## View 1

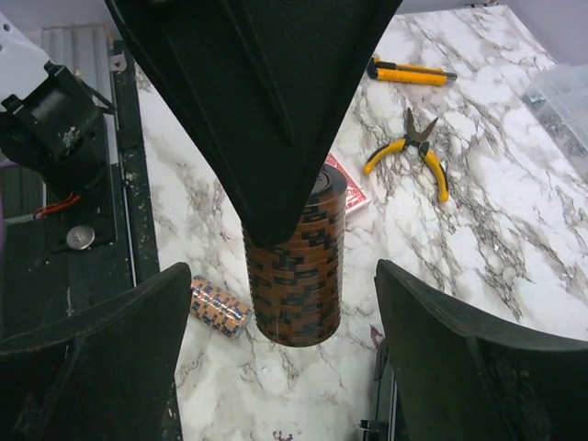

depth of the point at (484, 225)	46.1 centimetres.
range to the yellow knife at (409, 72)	55.8 centimetres.
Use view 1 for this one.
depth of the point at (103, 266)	39.4 centimetres.
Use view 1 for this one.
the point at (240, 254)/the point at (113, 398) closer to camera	The point at (113, 398).
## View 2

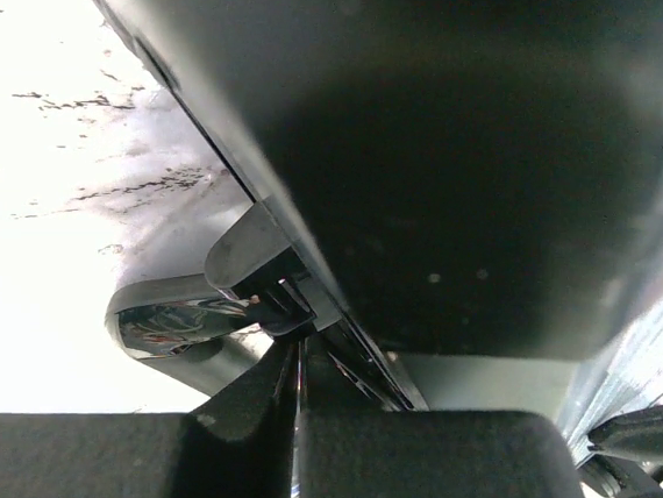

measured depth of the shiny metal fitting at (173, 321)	11.6 centimetres.
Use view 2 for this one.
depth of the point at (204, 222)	13.5 centimetres.
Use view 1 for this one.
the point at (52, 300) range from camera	36.8 centimetres.
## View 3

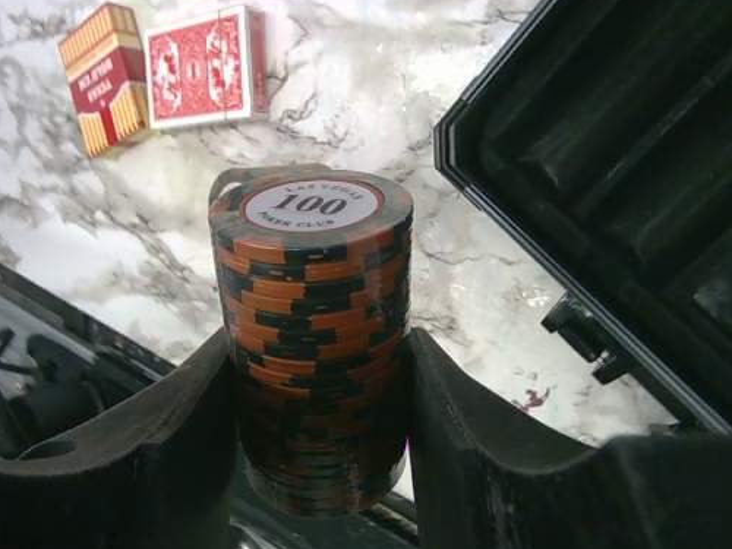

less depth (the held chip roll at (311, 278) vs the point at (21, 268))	The held chip roll at (311, 278).
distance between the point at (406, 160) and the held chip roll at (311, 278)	22.8 centimetres.
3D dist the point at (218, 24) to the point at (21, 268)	33.7 centimetres.
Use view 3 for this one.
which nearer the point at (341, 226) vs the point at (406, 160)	The point at (341, 226).
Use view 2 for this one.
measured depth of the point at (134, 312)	11.6 centimetres.
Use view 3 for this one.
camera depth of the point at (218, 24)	34.0 centimetres.
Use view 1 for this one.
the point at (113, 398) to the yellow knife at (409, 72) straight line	59.0 centimetres.
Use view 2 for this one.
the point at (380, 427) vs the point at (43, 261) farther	The point at (43, 261).
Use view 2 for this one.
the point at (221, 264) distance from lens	9.9 centimetres.
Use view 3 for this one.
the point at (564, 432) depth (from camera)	29.2 centimetres.
